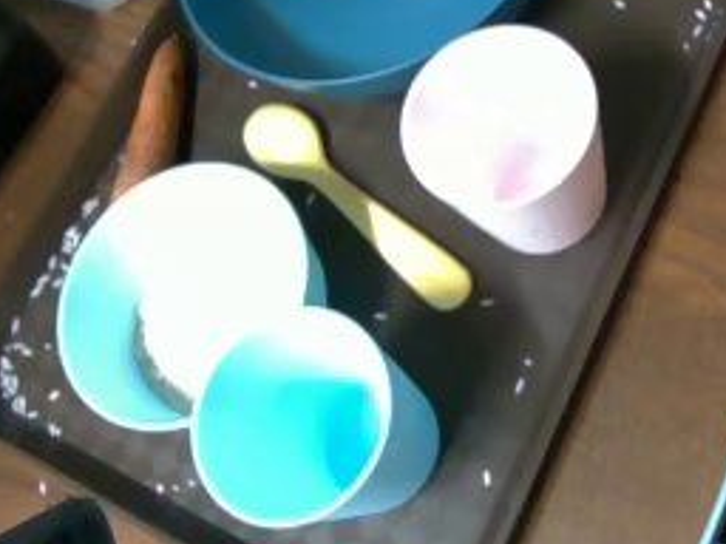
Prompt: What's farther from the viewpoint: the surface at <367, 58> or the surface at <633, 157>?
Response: surface at <367, 58>

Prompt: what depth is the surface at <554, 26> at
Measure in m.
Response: 0.442

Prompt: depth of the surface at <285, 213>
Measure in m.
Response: 0.418

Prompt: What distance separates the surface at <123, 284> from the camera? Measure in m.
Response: 0.460

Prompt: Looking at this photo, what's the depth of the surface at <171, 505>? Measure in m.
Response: 0.442

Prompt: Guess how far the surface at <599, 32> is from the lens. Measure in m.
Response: 0.431

